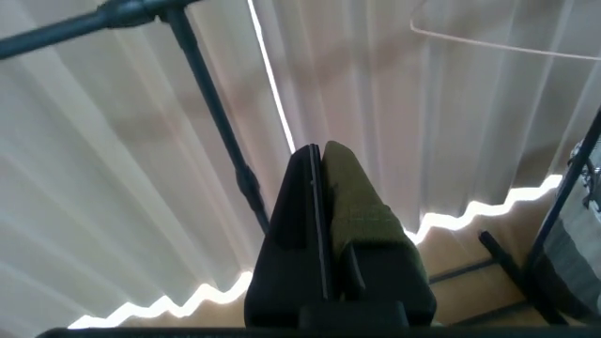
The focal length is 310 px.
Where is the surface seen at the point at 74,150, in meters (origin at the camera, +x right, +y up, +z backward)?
(-0.550, 0.041, -0.745)

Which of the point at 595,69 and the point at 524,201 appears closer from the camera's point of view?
the point at 595,69

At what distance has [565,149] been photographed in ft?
3.60

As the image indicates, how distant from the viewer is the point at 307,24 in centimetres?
66.6

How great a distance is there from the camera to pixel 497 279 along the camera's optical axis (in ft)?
3.44

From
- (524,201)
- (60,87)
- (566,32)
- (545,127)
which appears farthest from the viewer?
(524,201)

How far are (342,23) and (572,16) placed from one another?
24.93 inches

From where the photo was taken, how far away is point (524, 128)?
997 mm

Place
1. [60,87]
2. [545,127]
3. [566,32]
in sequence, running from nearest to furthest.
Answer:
[60,87] < [566,32] < [545,127]

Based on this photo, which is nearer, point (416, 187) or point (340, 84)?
point (340, 84)

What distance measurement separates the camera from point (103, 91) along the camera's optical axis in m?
0.66

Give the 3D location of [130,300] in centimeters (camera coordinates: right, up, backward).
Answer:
(-64.9, -52.4, -117.7)

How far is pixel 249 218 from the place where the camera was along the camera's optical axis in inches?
38.41

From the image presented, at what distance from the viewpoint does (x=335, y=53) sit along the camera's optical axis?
71.1cm

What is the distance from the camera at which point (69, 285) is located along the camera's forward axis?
1071 mm

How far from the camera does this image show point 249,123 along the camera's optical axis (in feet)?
2.56

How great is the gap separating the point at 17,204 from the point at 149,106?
47.9 cm

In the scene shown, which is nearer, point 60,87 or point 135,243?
point 60,87

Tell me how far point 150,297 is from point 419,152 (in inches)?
44.36

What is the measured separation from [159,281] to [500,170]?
1.32m

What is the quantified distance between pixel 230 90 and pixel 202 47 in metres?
0.11

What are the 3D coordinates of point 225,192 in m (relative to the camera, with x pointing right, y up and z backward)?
(-0.204, -0.073, -0.875)

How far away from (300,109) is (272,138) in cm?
11.0
